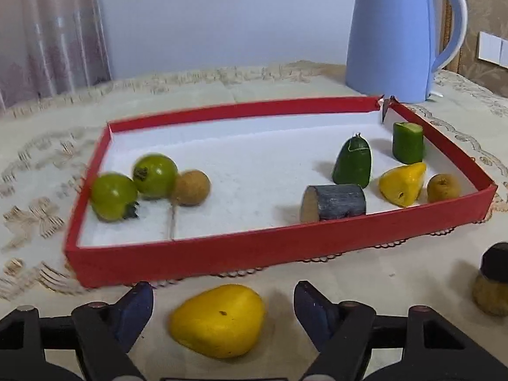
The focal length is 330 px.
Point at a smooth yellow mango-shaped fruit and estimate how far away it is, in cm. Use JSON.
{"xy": [221, 322], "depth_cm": 13.1}
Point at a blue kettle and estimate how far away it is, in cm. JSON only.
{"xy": [393, 42], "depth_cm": 40.4}
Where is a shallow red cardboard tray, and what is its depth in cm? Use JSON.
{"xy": [97, 266], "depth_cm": 17.3}
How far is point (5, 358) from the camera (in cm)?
6.0
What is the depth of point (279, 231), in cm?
17.1
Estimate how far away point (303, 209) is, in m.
0.210
